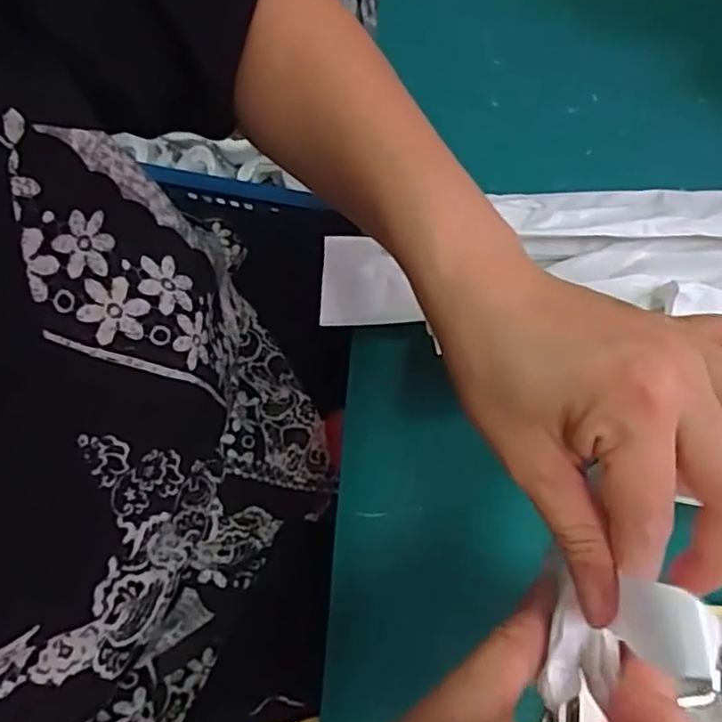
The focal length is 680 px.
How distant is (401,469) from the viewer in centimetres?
41.1

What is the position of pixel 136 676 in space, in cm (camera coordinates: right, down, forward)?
(-11.5, 15.9, 38.7)

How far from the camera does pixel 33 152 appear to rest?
0.668ft

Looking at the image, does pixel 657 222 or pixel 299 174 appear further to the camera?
pixel 657 222

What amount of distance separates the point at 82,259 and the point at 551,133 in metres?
0.319

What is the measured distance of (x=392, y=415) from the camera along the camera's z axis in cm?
42.0

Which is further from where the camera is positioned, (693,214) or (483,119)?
(483,119)

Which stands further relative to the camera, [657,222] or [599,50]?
[599,50]

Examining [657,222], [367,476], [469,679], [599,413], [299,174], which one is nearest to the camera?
[599,413]

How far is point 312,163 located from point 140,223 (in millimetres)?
84

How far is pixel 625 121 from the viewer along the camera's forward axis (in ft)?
1.413

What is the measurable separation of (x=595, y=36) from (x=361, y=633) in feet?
1.332

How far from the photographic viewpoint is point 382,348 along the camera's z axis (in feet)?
1.389

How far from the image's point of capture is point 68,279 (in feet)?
0.768

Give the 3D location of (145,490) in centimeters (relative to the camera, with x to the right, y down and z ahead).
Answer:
(-7.9, 4.6, 26.7)

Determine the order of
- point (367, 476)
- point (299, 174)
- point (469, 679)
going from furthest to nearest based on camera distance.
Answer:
point (367, 476) → point (299, 174) → point (469, 679)

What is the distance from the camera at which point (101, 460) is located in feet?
0.819

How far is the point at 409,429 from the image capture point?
41.8 cm

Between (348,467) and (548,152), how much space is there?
0.791 feet

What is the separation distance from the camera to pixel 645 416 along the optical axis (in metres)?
0.195

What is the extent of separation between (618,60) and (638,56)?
0.052 ft

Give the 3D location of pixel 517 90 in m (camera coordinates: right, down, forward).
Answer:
(0.107, -0.186, 0.437)

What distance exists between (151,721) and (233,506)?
0.136 meters
